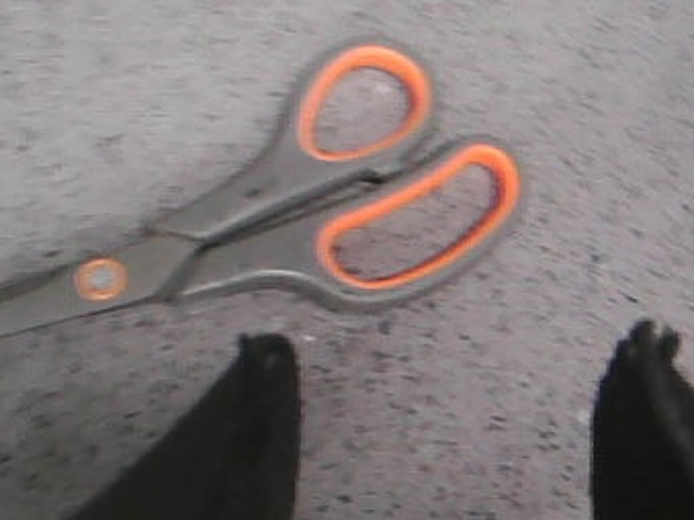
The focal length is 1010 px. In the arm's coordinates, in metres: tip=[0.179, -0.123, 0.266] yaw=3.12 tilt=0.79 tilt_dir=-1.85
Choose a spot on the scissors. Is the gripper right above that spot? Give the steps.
Scissors: pixel (263, 230)
Going straight down, the gripper lands at: (270, 483)
Gap right in the image ≈ -0.009 m
Gap up in the image ≈ 0.064 m
Image right, in the arm's axes = (cos(yaw), sin(yaw)) = (cos(3.12), sin(3.12)) = (-1.000, 0.022)
Image up, in the arm's axes = (-sin(yaw), cos(yaw)) = (-0.022, -1.000)
Move = gap right * image right + gap up * image up = -0.009 * (-1.000, 0.022) + 0.064 * (-0.022, -1.000) = (0.008, -0.064) m
Target = tip + move = (0.179, -0.123) + (0.008, -0.064) = (0.187, -0.187) m
Distance to move = sqrt(0.008^2 + (-0.064)^2) = 0.064 m
Lined up (within 0.02 m)? 0.064 >= 0.02, so no
